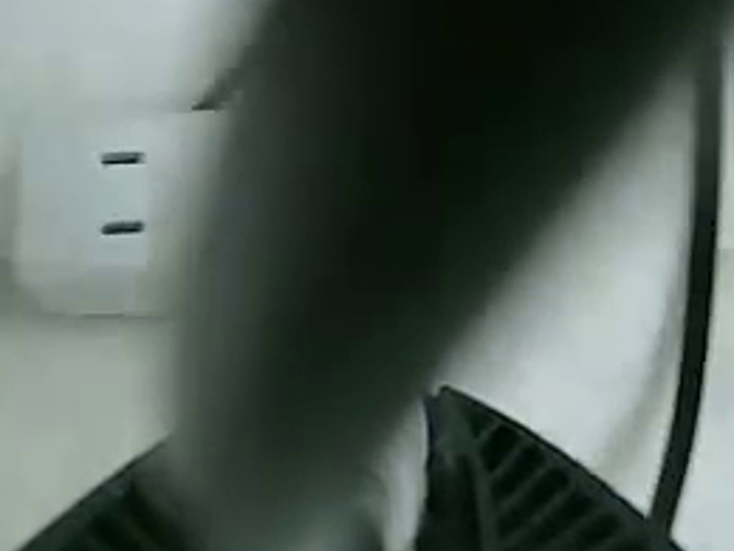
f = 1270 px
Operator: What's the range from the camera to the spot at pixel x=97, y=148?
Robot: The depth is 215 millimetres.
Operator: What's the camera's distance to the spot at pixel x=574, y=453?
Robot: Close to 210 millimetres.
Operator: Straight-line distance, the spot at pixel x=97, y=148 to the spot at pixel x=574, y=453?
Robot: The distance is about 94 millimetres.
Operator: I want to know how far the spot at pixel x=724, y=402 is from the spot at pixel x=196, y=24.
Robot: ~113 millimetres
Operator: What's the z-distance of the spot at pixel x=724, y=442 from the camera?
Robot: I'd estimate 211 millimetres.
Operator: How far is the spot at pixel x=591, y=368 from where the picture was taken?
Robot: I'd estimate 214 millimetres.
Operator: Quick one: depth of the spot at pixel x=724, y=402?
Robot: The depth is 213 millimetres.
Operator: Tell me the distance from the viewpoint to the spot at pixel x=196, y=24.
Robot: I'd say 227 millimetres.
